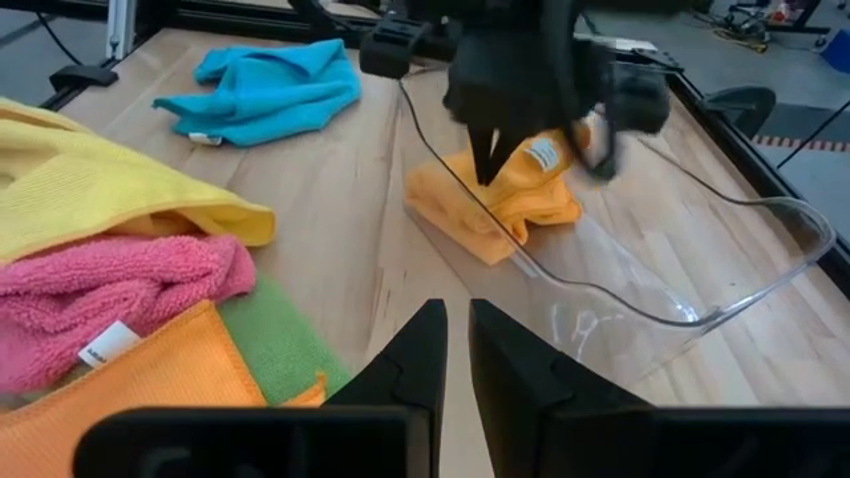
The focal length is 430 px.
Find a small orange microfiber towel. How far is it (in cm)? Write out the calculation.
Position in the image: (526, 194)
Opposite edges: (432, 222), (562, 178)
Span in the image = sqrt((562 - 432)^2 + (222 - 178)^2) = 137 px
Real span: about 11.4 cm
Depth = focal length * real span / span in the image = 430 * 11.4 / 137 = 35.8 cm
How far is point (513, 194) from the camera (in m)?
0.336
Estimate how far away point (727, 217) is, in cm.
41.6
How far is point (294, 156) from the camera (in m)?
0.412
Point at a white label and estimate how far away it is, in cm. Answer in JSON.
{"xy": [120, 337], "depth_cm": 19.6}
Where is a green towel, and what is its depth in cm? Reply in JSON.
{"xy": [284, 352], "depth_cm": 24.1}
